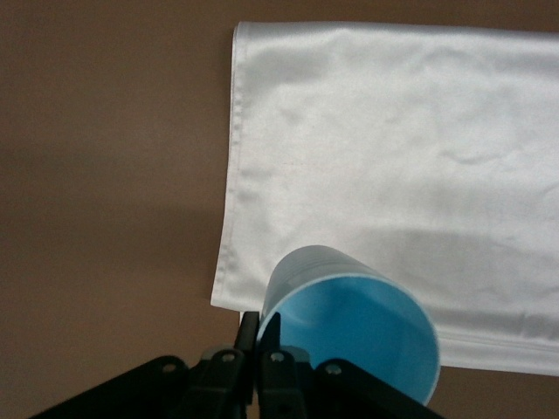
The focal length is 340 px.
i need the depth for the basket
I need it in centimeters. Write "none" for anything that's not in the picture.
none

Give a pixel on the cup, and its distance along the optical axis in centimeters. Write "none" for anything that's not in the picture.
column 349, row 324, 20 cm

